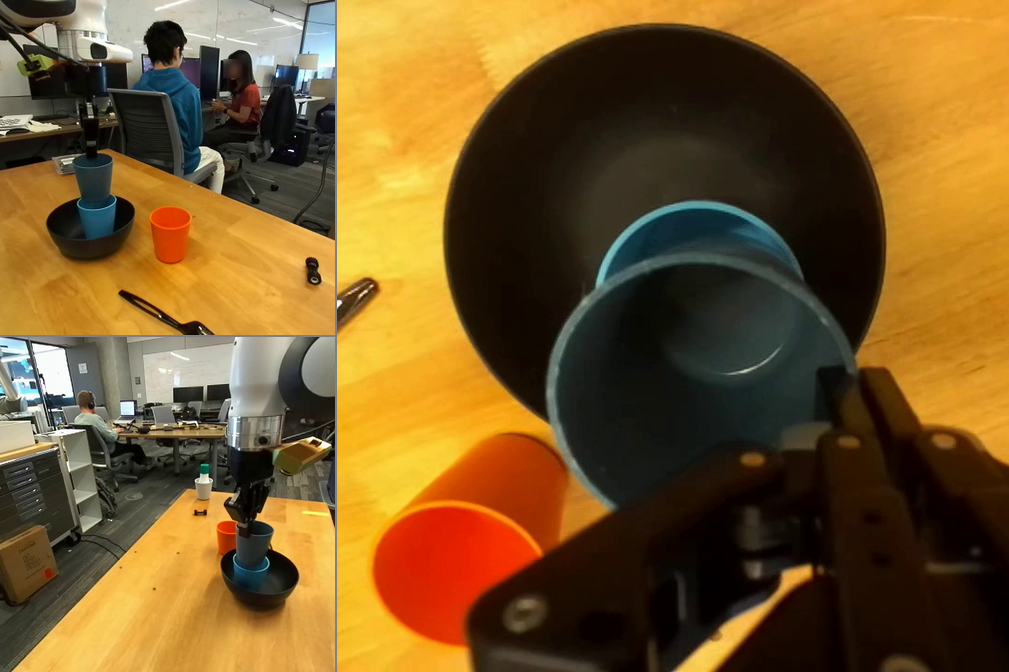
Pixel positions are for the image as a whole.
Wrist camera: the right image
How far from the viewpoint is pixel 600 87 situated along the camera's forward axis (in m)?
0.27

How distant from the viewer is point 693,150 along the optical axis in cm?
31.2

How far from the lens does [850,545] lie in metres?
0.09

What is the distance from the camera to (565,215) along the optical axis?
320mm

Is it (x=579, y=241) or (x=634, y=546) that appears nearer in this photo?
(x=634, y=546)

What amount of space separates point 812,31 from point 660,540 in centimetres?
26.2

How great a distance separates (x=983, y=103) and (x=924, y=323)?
0.10 metres

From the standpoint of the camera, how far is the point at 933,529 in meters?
0.12

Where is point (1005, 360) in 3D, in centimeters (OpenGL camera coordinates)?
(17.0, -1.3, -33.7)

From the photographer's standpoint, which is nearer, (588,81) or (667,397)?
(667,397)

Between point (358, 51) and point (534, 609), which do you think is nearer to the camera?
point (534, 609)

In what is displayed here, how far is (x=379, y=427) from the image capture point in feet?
1.22

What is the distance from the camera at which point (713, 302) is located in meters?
0.24

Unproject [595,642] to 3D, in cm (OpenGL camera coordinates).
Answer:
(-1.0, -3.9, -8.8)

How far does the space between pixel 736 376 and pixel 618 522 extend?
0.474 ft

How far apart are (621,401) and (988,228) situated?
213 millimetres

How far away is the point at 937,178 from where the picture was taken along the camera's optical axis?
31.1 centimetres
